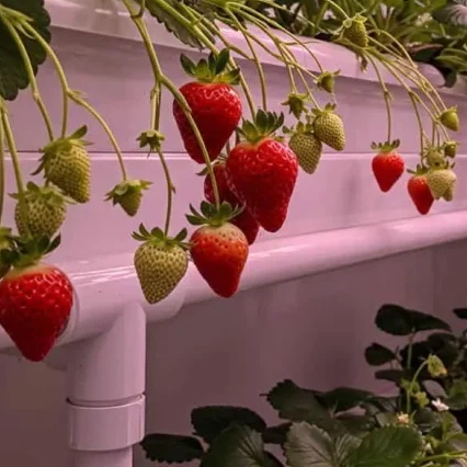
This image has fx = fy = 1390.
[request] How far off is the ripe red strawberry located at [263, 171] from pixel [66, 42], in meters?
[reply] approx 0.152 m
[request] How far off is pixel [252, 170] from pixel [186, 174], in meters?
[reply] approx 0.221 m
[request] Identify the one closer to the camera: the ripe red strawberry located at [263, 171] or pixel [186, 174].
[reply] The closer one is the ripe red strawberry located at [263, 171].
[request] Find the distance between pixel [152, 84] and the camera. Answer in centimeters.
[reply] Around 80.8 cm.
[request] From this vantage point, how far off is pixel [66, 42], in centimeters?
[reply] That's 72.9 cm.
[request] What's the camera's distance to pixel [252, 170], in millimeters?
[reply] Looks like 651 mm.
